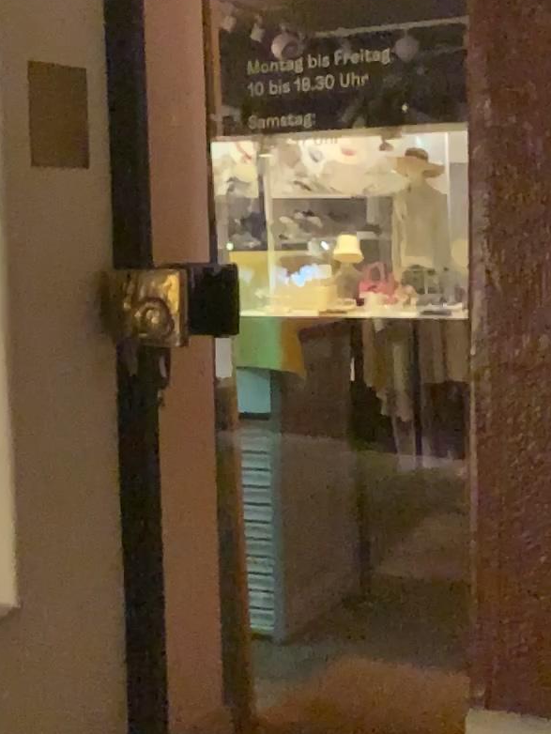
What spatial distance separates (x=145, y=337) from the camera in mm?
3063

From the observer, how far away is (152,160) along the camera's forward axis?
3149 mm

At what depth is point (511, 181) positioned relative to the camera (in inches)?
86.7

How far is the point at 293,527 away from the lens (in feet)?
15.7

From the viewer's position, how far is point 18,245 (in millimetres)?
2827

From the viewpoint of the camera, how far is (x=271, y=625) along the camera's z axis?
4286mm

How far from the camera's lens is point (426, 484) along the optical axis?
5.03 meters

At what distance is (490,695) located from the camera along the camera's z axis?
7.41 ft
